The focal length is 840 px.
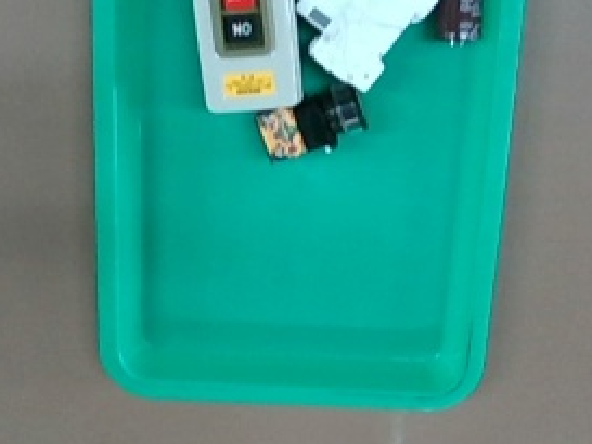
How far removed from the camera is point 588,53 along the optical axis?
53.9 centimetres

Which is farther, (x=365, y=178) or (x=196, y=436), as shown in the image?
(x=196, y=436)

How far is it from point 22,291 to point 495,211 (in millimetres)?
332

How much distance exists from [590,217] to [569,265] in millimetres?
37

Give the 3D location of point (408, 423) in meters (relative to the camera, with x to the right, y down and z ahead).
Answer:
(0.084, 0.149, 0.628)

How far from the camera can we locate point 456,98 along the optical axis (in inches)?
21.51

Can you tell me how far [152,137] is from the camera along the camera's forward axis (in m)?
0.56

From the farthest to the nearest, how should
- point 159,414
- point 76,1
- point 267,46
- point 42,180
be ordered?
point 159,414, point 42,180, point 76,1, point 267,46

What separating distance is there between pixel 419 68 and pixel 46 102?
247mm

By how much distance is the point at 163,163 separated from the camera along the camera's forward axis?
1.858 feet

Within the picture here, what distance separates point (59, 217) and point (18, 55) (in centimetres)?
11.3

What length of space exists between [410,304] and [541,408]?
0.427 ft

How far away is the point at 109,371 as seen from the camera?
58.7cm

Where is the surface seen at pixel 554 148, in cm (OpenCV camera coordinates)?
(17.3, -5.0, 56.0)

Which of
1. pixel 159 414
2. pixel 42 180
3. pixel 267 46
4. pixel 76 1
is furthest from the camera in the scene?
pixel 159 414

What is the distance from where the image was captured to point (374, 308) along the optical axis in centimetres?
59.7

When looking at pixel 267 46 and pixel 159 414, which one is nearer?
pixel 267 46

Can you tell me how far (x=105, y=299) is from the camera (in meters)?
0.57

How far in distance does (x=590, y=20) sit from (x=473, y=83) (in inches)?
3.36

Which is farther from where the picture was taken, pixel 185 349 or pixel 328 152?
pixel 185 349

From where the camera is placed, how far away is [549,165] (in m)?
0.56

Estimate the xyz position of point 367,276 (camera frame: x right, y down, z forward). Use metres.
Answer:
(0.050, 0.037, 0.589)

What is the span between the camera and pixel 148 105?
553 millimetres
